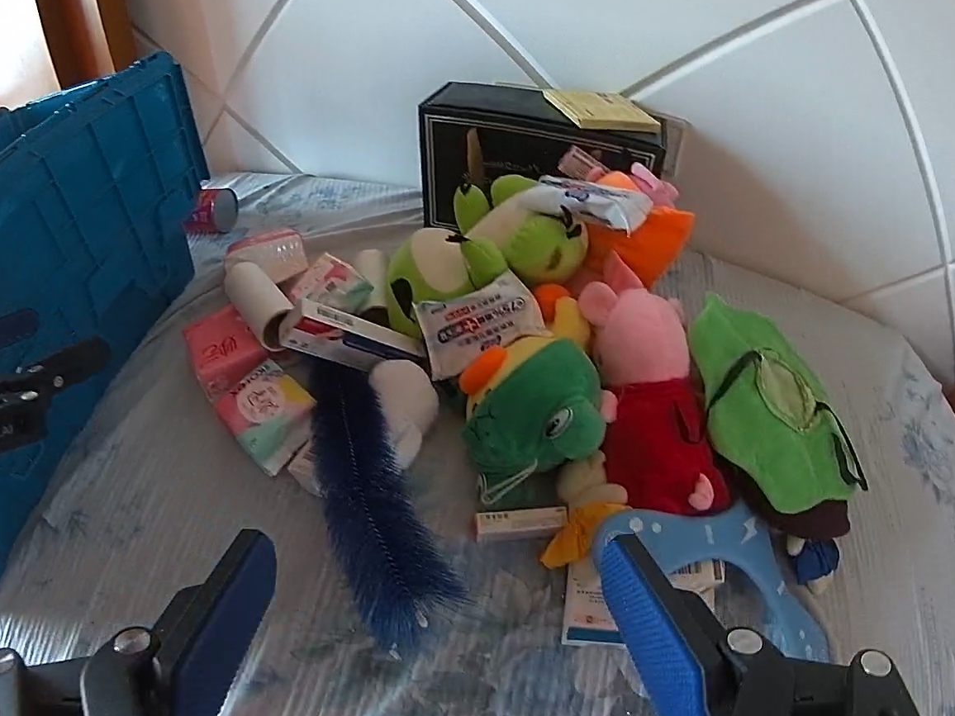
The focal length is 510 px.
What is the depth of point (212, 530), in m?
0.410
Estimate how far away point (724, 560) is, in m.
0.327
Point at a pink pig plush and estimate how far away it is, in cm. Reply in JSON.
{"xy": [658, 450], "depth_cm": 34.6}
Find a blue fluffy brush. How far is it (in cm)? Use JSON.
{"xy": [396, 573], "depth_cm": 30.4}
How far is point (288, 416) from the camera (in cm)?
42.5
